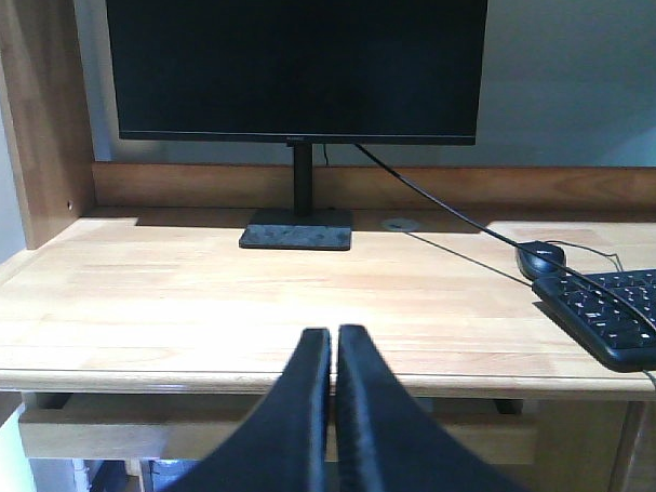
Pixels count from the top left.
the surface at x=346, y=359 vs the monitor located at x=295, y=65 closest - The surface at x=346, y=359
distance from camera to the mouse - 718 mm
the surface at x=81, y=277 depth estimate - 716 mm
